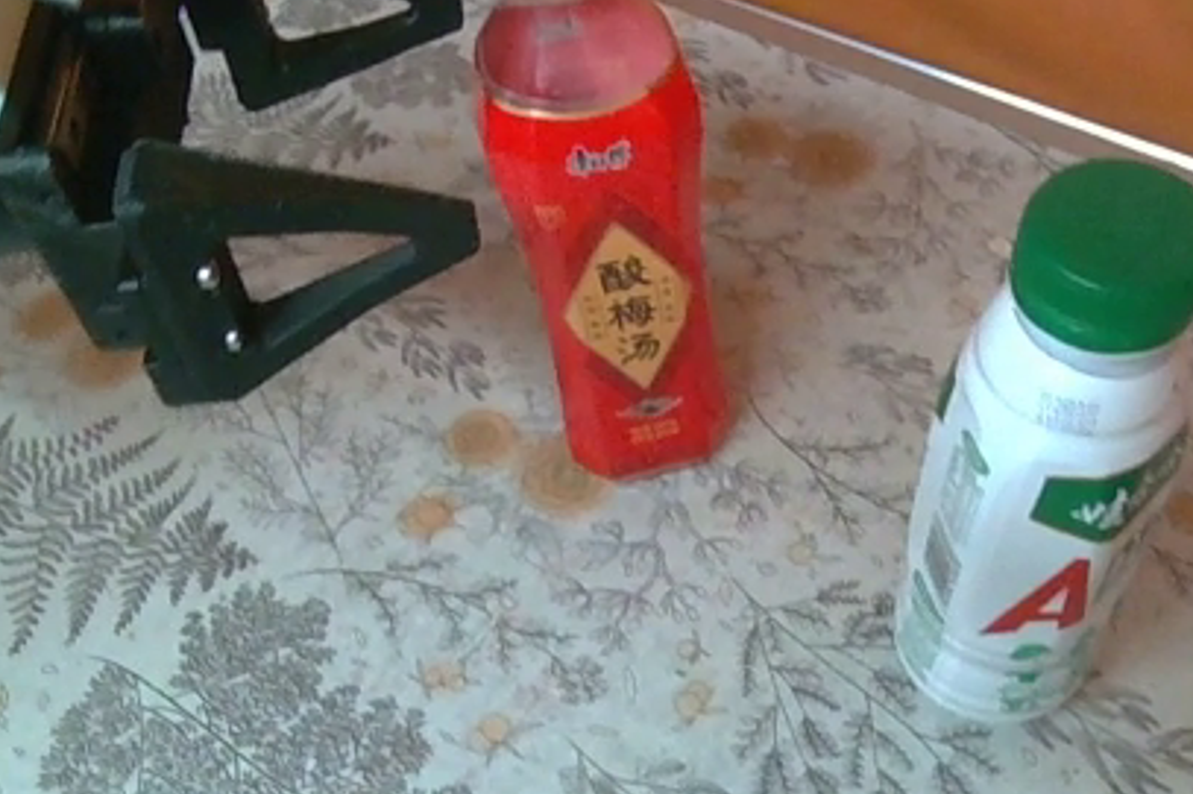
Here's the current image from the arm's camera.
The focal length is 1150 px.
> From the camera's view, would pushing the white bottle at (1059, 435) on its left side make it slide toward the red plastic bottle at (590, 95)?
no
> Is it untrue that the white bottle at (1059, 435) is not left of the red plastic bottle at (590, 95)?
no
